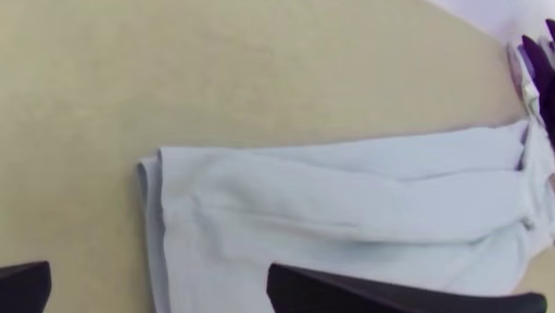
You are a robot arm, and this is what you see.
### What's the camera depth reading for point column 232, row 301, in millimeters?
~198 mm

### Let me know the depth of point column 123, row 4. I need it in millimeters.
~223 mm

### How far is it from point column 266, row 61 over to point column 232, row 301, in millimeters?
~166 mm

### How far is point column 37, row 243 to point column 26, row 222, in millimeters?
~13 mm

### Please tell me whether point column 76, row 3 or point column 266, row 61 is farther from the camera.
point column 266, row 61

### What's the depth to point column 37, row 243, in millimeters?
~152 mm

